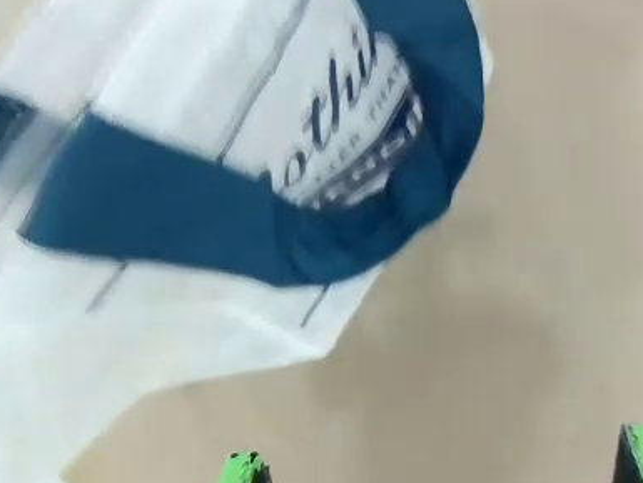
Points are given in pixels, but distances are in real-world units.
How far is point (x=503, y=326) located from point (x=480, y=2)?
around 9.4 inches
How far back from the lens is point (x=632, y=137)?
around 15.4 inches
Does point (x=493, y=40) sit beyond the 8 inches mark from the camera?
yes
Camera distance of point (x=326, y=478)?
around 15.9 inches
